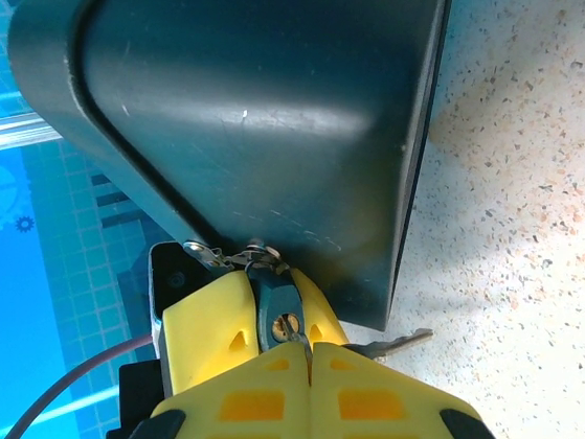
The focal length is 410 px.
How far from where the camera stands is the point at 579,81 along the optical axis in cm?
14.5

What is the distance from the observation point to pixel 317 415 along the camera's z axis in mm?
62

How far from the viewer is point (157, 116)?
0.071m

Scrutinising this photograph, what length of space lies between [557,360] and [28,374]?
76.8 cm

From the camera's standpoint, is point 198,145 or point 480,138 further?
point 480,138

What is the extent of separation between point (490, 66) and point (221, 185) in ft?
0.507

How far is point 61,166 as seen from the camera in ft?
2.555

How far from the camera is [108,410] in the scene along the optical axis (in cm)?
68.8

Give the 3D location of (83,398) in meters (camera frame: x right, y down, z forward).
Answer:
(-0.346, 0.297, 0.687)

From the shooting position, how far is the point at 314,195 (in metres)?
0.084

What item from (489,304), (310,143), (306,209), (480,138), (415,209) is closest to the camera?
(310,143)

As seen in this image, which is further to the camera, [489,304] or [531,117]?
[489,304]

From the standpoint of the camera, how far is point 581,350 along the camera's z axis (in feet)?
0.577

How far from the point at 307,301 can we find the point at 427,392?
0.061 metres

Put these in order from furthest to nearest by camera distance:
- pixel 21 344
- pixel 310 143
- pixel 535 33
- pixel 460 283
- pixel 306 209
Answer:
pixel 21 344, pixel 460 283, pixel 535 33, pixel 306 209, pixel 310 143

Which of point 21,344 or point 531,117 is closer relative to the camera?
point 531,117

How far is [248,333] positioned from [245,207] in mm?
40

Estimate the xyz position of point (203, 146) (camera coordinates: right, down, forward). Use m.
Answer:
(-0.016, -0.013, 0.076)

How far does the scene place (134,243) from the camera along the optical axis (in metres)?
0.767

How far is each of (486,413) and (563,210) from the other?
16.1cm

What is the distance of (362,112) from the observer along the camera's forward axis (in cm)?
6.2

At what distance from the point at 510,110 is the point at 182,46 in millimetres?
163

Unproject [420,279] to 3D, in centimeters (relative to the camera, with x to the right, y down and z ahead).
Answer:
(9.4, 4.4, 29.8)
